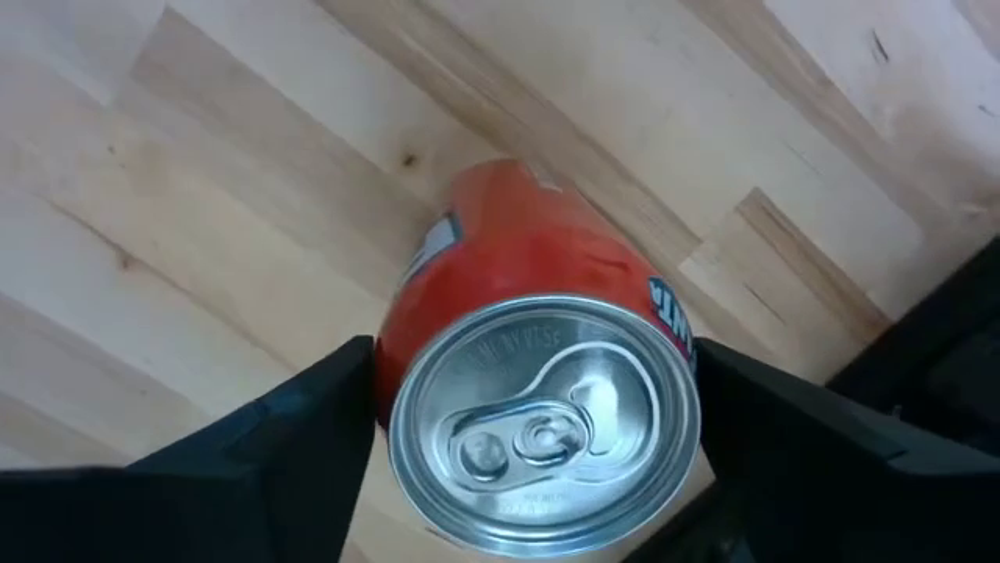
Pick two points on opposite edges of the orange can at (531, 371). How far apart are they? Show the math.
Actual span ~ 6.1 cm
Opposite edges: (395, 300), (692, 457)
Apparent span = sqrt((692 - 395)**2 + (457 - 300)**2) = 336 px
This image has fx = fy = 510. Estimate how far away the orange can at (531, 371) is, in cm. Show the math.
Distance from the camera = focal length * actual span / apparent span = 510 * 6.1 / 336 = 9.3 cm
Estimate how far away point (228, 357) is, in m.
0.214
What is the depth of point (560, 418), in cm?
8.9
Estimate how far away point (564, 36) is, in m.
0.176
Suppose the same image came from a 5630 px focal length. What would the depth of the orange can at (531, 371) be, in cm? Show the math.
Distance from the camera = focal length * actual span / apparent span = 5630 * 6.1 / 336 = 102.2 cm
